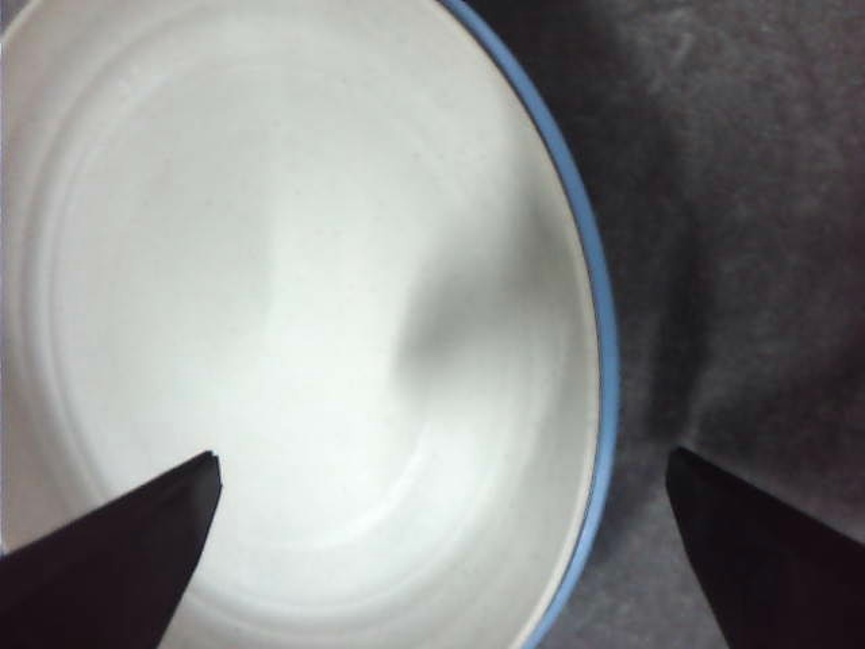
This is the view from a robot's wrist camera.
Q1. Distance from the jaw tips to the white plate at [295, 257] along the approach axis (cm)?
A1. 6.1

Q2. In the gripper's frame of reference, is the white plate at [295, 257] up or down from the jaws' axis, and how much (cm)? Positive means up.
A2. 2.7

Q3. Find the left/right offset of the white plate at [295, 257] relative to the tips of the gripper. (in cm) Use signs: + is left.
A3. 4.2

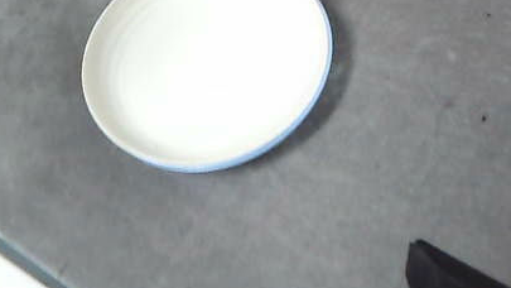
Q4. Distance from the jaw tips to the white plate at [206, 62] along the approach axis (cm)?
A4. 36.0

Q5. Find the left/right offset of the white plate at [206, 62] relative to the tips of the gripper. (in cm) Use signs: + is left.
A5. -0.7

